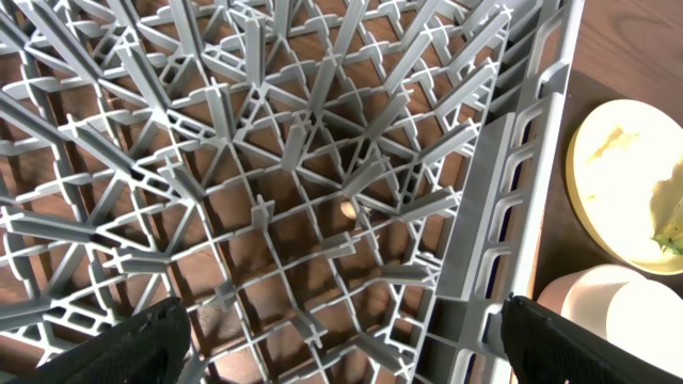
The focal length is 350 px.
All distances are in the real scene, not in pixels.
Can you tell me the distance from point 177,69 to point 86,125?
11.7cm

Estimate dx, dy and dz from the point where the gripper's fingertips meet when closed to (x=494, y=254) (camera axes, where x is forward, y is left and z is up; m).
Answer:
(0.154, -0.109, -0.011)

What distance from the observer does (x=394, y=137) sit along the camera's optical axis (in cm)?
32.0

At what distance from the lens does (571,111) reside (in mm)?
365

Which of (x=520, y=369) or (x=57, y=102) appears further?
(x=57, y=102)

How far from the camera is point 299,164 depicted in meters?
0.286

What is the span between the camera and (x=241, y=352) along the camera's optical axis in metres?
0.260

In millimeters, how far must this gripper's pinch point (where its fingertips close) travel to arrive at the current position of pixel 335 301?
183

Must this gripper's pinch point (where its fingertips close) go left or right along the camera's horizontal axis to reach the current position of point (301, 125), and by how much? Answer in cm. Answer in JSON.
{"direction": "left", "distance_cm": 2.4}

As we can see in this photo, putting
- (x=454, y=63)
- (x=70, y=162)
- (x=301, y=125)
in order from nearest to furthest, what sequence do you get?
(x=301, y=125)
(x=70, y=162)
(x=454, y=63)

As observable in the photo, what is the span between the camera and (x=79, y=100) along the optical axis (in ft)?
0.877

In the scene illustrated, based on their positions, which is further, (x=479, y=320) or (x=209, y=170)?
(x=209, y=170)

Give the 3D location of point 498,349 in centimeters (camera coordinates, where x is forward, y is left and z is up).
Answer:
(20.9, -9.4, -9.5)

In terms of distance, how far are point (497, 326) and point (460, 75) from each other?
0.242 metres

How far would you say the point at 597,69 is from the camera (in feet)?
1.337

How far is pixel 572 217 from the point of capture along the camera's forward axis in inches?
13.52

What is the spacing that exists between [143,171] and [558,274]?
14.68 inches

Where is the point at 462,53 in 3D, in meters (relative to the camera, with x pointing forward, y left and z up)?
(0.317, -0.109, 0.128)

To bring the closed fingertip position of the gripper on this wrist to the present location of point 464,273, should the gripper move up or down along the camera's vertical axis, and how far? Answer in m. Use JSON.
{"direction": "down", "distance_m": 0.027}

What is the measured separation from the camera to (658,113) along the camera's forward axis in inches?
14.82

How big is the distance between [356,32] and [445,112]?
4.60 inches

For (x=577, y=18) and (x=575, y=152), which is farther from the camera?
(x=575, y=152)

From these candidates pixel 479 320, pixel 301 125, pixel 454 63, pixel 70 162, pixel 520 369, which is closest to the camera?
pixel 520 369

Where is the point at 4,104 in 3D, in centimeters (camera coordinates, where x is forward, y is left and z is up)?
(20.0, 19.7, 5.2)

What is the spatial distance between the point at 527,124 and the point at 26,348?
0.404 meters

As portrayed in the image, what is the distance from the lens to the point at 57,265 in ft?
0.788

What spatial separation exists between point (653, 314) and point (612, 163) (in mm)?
181
